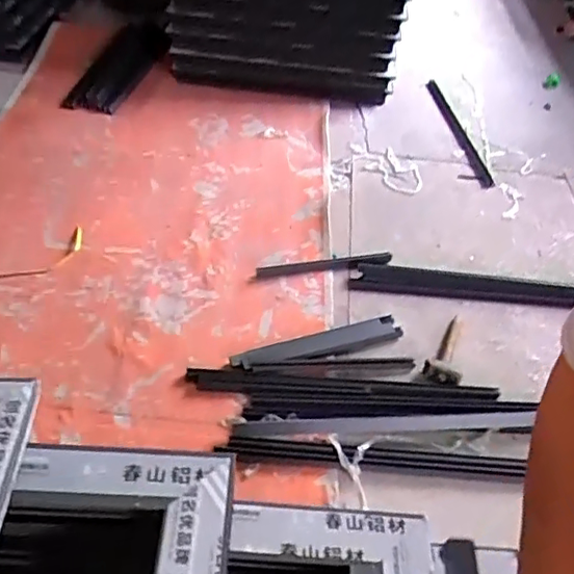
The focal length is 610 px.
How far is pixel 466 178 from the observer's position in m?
2.31

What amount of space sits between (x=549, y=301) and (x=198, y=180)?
1.25 m

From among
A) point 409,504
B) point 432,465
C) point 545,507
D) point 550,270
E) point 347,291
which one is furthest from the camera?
point 550,270

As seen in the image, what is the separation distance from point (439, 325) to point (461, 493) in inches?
21.19

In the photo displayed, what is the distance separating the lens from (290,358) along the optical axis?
1.61m

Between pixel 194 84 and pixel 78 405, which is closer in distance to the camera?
pixel 78 405

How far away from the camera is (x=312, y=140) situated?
228.9 centimetres

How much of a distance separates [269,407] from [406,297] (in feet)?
1.88

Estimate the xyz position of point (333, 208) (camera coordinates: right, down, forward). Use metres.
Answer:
(0.158, -0.268, 2.066)

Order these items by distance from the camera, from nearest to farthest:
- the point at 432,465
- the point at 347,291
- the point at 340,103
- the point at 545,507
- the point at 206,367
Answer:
the point at 545,507, the point at 432,465, the point at 206,367, the point at 347,291, the point at 340,103

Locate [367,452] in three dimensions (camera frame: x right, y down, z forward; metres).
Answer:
(0.192, 0.394, 1.441)

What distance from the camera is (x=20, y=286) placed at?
5.763ft

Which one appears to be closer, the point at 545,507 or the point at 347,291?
the point at 545,507

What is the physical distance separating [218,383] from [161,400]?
0.496 feet

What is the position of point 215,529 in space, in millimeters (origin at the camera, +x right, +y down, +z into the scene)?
(-53, 181, 453)

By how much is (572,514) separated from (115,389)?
49.94 inches

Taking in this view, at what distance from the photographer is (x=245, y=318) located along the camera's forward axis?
172.0 centimetres

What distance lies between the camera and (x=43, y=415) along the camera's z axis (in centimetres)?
147.0

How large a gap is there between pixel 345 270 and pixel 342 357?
337 mm

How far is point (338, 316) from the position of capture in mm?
1744

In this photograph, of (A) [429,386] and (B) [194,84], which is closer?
(A) [429,386]

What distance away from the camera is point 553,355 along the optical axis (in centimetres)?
170.3

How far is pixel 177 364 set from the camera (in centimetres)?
160.6
